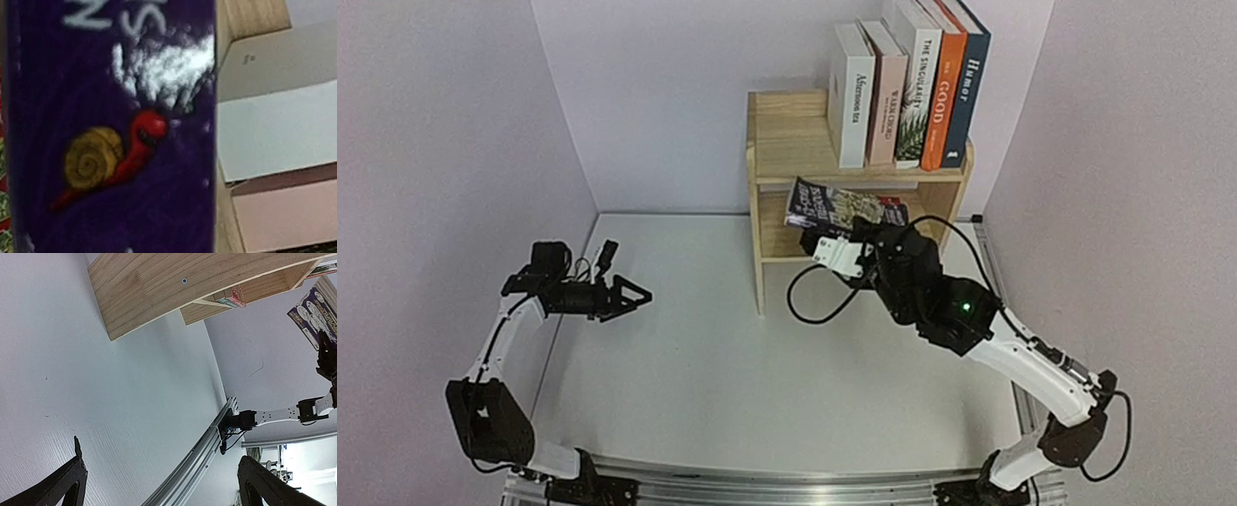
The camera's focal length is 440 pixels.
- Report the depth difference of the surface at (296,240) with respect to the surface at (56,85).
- About 19 centimeters
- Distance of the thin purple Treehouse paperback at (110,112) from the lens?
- About 5 centimeters
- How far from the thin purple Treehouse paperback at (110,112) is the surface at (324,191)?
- About 19 centimeters
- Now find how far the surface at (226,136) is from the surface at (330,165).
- About 6 centimeters
